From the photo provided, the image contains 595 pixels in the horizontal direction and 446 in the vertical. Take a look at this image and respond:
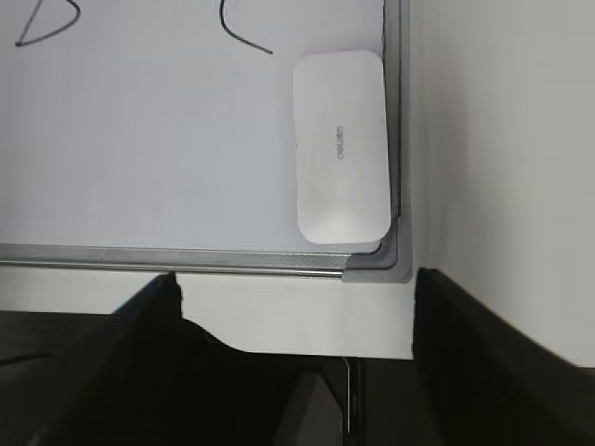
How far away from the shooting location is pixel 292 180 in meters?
0.332

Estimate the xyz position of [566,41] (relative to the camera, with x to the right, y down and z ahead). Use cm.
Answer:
(18.4, -11.4, 31.7)

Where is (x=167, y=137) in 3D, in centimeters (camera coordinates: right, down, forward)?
(-10.2, -5.3, 35.2)

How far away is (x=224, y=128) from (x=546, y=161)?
0.749ft

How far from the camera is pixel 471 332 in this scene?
0.088 meters

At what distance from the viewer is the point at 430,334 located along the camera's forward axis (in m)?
0.107

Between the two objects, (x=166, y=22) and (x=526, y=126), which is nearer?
(x=526, y=126)

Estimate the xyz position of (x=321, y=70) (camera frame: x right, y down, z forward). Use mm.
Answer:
(15, -98, 328)

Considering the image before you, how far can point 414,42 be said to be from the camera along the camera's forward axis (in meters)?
0.334

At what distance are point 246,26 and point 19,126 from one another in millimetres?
203

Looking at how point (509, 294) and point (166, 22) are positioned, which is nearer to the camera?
point (509, 294)

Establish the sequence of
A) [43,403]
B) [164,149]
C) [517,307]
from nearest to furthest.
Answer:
[43,403], [517,307], [164,149]

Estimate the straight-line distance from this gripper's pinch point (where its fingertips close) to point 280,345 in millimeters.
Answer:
227

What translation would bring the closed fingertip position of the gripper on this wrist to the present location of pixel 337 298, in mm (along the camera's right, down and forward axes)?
(29, 41, 208)

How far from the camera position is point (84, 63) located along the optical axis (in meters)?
0.369

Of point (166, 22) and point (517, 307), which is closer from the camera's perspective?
point (517, 307)

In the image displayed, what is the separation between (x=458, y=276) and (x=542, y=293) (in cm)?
5.4

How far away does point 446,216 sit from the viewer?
1.052ft

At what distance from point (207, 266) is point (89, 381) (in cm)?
27.1

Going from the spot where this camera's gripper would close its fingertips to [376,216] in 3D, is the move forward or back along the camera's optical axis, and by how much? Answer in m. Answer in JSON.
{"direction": "forward", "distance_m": 0.182}

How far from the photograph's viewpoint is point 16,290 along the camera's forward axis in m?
0.369

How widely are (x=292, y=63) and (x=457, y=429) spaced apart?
29.1 centimetres

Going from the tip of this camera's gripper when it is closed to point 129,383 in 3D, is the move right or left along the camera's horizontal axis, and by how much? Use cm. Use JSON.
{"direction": "left", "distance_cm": 3.1}

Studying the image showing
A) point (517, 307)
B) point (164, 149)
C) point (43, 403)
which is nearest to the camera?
point (43, 403)

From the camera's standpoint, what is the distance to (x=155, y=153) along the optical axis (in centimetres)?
35.3

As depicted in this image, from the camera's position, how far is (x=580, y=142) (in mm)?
310
